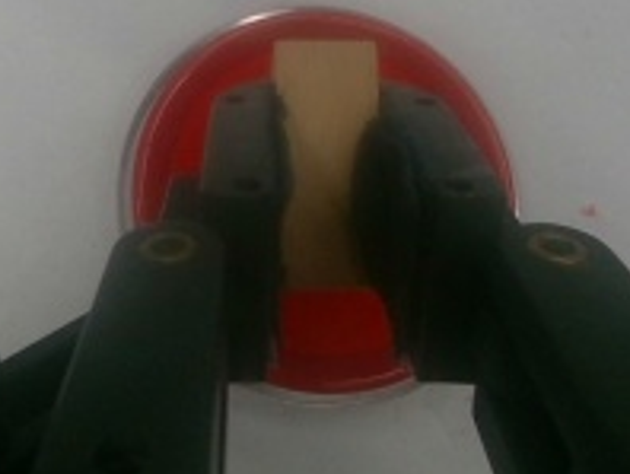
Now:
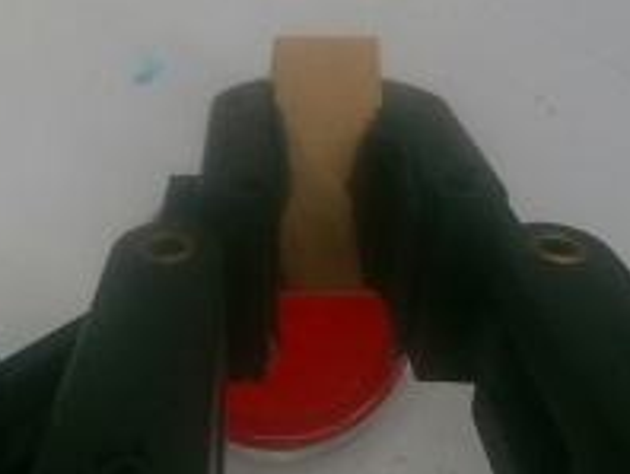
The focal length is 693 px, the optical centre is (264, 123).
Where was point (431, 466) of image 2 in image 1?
hidden
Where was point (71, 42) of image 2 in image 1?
out of view
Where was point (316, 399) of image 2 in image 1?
[374, 327]
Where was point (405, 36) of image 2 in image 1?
out of view
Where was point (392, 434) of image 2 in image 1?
hidden
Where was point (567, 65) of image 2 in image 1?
out of view
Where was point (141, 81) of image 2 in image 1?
out of view
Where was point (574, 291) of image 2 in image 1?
on the gripper
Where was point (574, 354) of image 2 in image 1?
on the gripper
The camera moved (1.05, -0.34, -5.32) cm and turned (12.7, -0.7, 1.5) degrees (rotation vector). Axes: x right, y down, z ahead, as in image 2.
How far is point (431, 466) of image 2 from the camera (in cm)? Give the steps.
Same point in image 1: hidden, so can't triangulate
Depth by eye ≈ 17.9 cm
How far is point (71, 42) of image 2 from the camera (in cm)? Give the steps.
Same point in image 1: out of view, so can't triangulate
Depth by eye ≈ 23.5 cm
